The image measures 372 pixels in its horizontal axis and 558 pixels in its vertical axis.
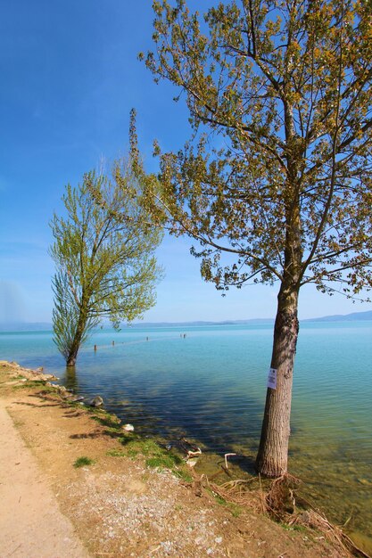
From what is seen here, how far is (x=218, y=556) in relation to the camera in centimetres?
458

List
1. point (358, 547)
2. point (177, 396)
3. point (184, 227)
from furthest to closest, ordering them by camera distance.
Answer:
point (177, 396)
point (184, 227)
point (358, 547)

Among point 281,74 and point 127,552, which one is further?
point 281,74

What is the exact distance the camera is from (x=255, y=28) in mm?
8281

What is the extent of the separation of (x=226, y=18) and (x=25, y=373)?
70.6ft

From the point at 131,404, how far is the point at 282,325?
10.5 metres

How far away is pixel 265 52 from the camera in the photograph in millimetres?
8227

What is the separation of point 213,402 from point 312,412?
4.66 meters

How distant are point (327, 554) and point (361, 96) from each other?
8.03m

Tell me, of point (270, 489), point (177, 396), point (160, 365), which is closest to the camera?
point (270, 489)

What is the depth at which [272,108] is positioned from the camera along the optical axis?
873cm

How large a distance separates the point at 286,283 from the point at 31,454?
7.44 metres

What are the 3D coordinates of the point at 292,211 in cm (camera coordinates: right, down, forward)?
(253, -160, 784)

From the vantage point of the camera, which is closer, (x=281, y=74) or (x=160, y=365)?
(x=281, y=74)

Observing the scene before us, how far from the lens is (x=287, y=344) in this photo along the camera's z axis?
26.9ft

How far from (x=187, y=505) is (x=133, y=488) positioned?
3.77 ft

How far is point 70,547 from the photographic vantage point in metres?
4.55

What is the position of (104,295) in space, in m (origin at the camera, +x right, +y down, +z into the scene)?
(-6.01, 1.22, 24.41)

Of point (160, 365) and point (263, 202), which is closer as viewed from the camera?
point (263, 202)

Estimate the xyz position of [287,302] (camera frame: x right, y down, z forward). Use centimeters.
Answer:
(255, 59, 826)

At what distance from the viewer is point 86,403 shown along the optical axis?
15.6 meters

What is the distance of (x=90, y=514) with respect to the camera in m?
5.36

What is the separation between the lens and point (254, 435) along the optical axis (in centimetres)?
1171
